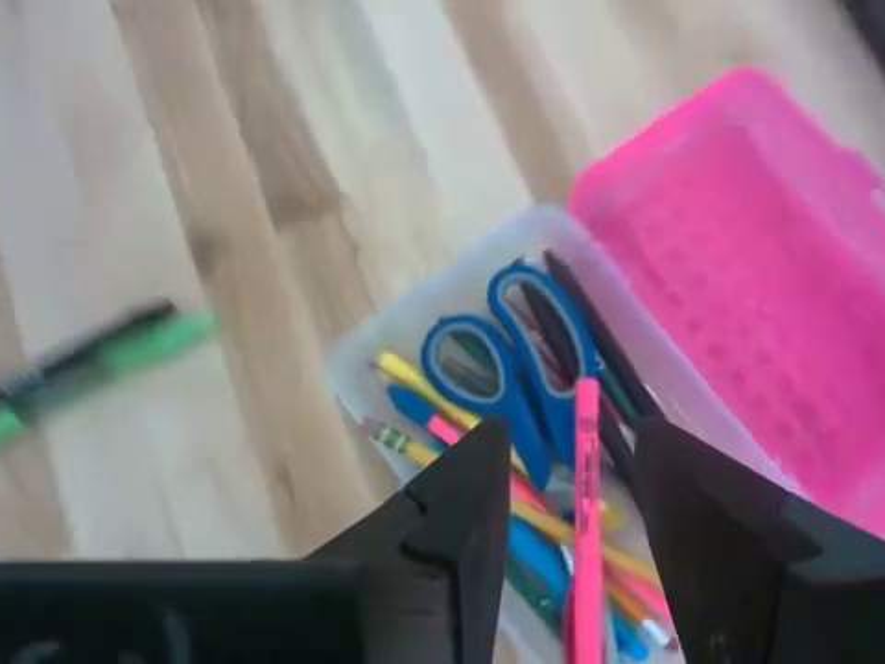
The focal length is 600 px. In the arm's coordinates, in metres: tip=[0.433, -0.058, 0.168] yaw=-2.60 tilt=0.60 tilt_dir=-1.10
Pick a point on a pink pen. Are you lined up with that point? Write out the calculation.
Pink pen: pixel (585, 526)
Going straight down, the gripper lands at: (521, 464)
Error right in the picture ≈ 0.027 m
Error up in the picture ≈ -0.025 m
Picture right, in the arm's axes = (cos(yaw), sin(yaw)) = (cos(-2.60), sin(-2.60)) = (-0.857, -0.516)
Picture up, in the arm's axes = (-sin(yaw), cos(yaw)) = (0.516, -0.857)
Move = error right × picture right + error up × picture up = 0.027 × (-0.857, -0.516) + (-0.025) × (0.516, -0.857) = (-0.036, 0.007) m
Goal = tip + move = (0.433, -0.058) + (-0.036, 0.007) = (0.397, -0.051) m
Length of the move = √((-0.036)² + 0.007²) = 0.037 m
Lined up (within 0.02 m)? 0.037 ≥ 0.02, so no
